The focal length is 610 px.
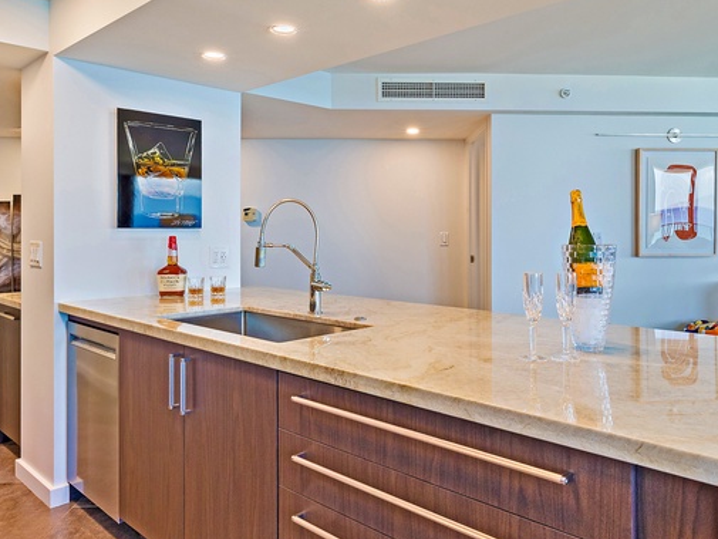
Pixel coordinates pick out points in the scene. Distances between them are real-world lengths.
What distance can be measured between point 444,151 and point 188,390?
158 inches

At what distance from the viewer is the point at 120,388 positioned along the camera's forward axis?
7.90ft

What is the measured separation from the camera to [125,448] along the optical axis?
238 cm

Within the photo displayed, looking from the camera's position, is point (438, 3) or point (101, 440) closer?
point (438, 3)

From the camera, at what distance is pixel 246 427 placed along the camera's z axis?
1.76 meters

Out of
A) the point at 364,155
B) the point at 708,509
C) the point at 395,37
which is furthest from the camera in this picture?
the point at 364,155

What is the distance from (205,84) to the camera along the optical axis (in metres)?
3.27

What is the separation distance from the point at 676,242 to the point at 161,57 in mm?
3675

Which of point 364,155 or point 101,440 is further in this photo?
point 364,155

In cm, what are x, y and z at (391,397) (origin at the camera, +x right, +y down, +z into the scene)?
(7, 26, 128)

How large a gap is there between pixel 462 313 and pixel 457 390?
1.12 meters

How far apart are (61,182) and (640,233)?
12.2 ft

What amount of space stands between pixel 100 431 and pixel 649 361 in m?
2.12

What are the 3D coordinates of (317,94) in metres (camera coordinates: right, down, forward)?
(-0.27, -1.22, 4.20)

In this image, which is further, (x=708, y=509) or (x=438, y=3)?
(x=438, y=3)

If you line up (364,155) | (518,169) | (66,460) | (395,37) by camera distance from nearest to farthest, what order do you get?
1. (395,37)
2. (66,460)
3. (518,169)
4. (364,155)

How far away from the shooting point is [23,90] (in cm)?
302

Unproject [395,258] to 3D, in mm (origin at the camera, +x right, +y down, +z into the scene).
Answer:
(357, -114, 5572)

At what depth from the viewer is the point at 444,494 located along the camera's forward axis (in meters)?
1.20

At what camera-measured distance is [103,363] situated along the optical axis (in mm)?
2533

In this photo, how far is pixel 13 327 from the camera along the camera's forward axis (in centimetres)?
339

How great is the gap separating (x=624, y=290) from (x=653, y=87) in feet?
4.94

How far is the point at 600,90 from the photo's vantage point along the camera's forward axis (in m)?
4.21
